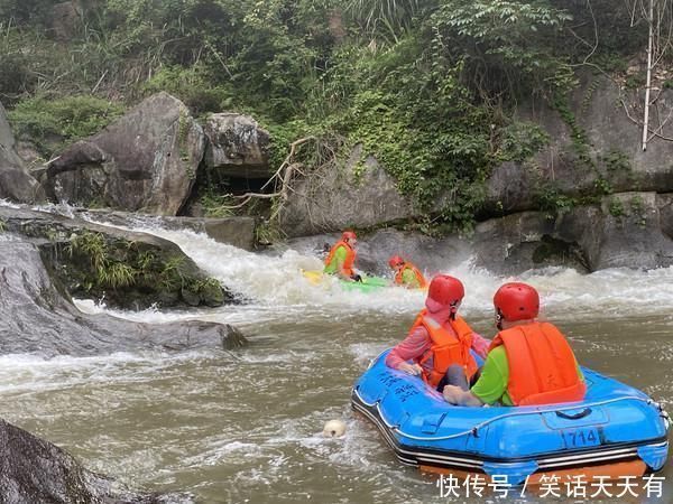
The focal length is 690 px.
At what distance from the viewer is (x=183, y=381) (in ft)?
17.8

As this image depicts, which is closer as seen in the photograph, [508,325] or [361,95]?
[508,325]

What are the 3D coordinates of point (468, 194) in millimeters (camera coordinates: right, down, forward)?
(2185, -957, 11391)

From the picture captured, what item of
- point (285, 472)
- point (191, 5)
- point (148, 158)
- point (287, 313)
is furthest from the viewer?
point (191, 5)

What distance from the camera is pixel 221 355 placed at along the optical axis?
20.4 ft

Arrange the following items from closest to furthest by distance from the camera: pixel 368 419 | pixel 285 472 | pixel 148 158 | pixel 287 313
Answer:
pixel 285 472 → pixel 368 419 → pixel 287 313 → pixel 148 158

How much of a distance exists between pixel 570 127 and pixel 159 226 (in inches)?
277

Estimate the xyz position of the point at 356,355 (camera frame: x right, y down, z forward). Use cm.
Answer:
(18, 93, 618)

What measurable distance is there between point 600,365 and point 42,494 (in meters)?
4.34

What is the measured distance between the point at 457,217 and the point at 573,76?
328 centimetres

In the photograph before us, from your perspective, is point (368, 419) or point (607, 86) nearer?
point (368, 419)

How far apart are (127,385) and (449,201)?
24.2 ft

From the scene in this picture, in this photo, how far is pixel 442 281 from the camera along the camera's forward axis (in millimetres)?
4309

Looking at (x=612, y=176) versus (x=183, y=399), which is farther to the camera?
(x=612, y=176)

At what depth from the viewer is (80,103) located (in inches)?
562

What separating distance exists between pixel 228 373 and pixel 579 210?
25.4 ft

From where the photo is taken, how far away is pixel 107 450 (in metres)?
3.98

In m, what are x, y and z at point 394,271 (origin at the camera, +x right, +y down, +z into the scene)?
(0.90, 0.30, 10.67)

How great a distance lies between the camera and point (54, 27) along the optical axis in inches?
704

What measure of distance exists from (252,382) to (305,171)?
7398mm

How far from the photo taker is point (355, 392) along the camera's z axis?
461 cm

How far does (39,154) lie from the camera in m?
13.5

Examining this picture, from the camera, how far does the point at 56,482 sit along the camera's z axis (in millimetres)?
2641
